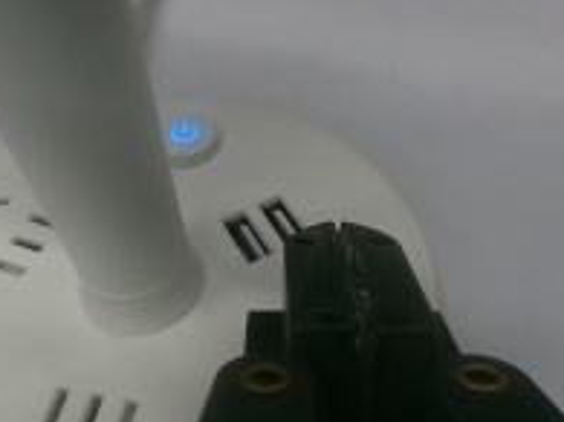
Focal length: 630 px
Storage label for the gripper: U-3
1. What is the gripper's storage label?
The gripper's storage label is U-3.
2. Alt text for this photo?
A black gripper reaches over a white device base with a thick post and a glowing blue power symbol.
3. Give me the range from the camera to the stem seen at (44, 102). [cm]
7.8 centimeters
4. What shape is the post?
Roughly cylindrical
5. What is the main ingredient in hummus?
Chickpeas
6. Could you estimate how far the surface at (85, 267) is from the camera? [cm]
10.6 centimeters
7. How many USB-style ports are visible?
Two
